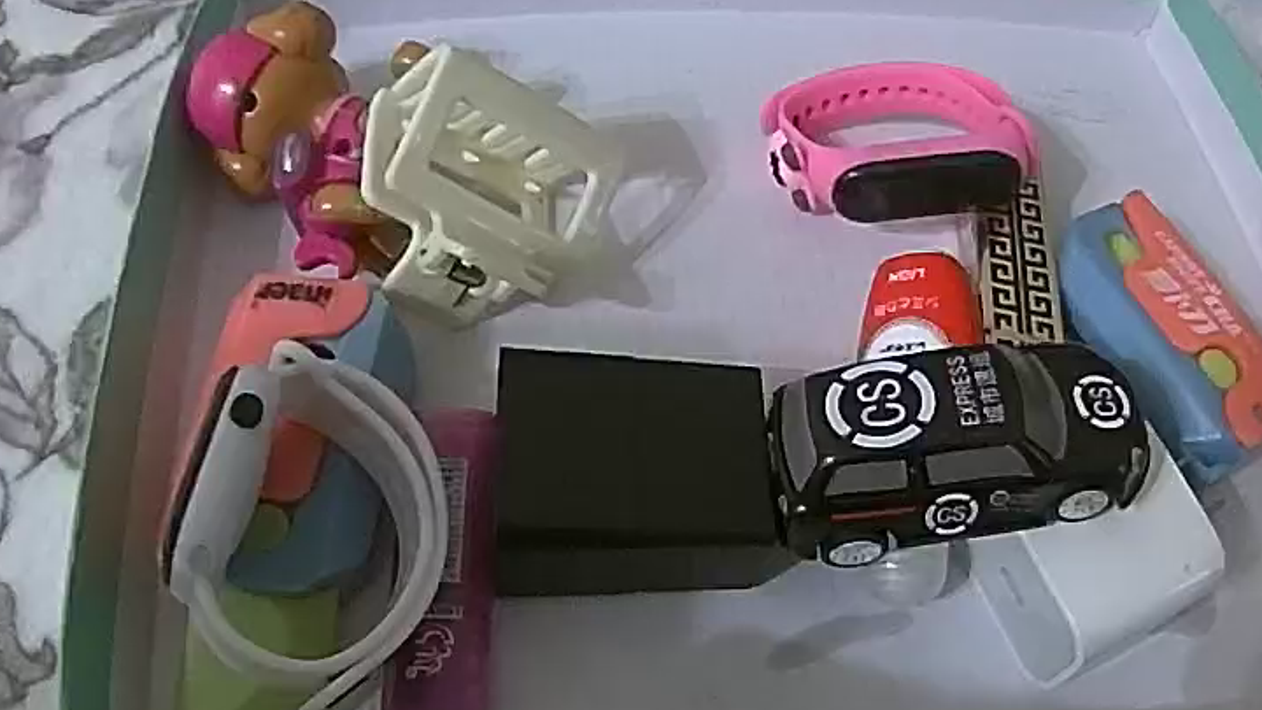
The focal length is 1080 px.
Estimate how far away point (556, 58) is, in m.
0.283
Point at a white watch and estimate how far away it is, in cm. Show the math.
Pixel: (354, 409)
Opposite edges: (196, 447), (426, 610)
Span in pixels = √((426 - 196)² + (610 - 447)²) = 282 px
Physical span ≈ 4.7 cm
Depth = focal length · physical span / span in pixels = 1080 · 4.7 / 282 = 18.0 cm
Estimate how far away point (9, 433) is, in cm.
23.7
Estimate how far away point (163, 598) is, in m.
0.212
